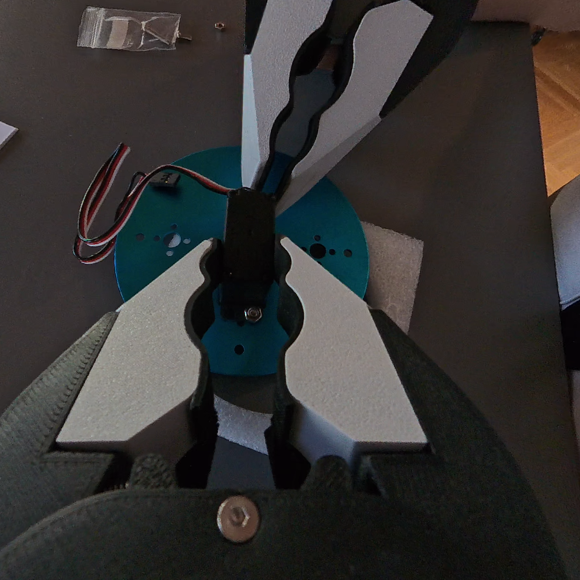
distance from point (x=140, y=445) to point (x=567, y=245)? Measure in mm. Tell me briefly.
About 233mm.
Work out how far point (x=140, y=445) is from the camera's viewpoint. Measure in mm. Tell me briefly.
Looks like 63mm.
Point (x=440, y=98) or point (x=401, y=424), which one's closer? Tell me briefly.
Going with point (x=401, y=424).
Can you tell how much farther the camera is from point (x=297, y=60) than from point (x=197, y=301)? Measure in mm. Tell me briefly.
Approximately 44mm.
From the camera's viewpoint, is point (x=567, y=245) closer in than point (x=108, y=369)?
No
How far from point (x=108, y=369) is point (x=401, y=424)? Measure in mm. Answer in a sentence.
I'd say 62mm.
